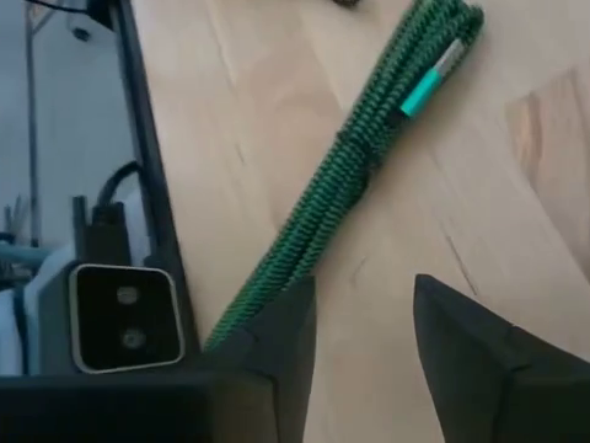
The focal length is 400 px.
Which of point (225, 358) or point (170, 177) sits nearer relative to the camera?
point (225, 358)

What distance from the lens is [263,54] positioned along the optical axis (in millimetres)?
195

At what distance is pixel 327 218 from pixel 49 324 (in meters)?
0.11

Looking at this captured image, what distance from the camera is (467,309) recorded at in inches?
3.15

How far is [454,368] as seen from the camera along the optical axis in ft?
0.25

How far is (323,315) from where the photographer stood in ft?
0.49

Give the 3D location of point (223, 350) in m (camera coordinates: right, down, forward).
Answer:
(-0.011, 0.021, 0.066)

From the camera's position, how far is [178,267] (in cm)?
19.5

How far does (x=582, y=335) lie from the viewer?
101 millimetres

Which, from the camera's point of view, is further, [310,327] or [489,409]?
[310,327]

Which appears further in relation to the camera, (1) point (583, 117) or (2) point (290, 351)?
(1) point (583, 117)

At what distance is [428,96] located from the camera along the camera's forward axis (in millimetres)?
128

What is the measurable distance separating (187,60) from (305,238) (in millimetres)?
143

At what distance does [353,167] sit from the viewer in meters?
0.14

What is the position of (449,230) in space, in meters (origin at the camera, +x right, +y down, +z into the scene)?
(0.051, 0.003, 0.127)

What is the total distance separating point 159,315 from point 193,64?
137 mm

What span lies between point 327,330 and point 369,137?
0.233 ft
